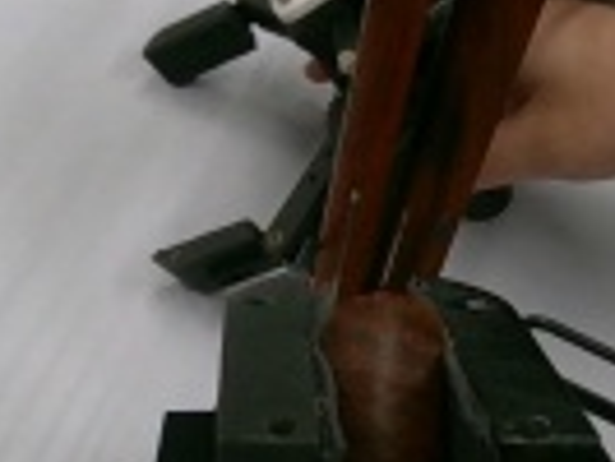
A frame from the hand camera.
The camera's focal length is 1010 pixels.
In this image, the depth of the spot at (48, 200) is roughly 0.361 metres.
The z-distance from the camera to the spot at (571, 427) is 0.079 metres.
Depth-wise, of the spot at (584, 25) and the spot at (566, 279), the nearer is the spot at (584, 25).
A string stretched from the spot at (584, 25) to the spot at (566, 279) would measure 0.123 metres.
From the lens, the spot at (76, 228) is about 0.358 metres away.
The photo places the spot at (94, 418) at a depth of 0.323 metres.
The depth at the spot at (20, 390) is 0.319 metres.
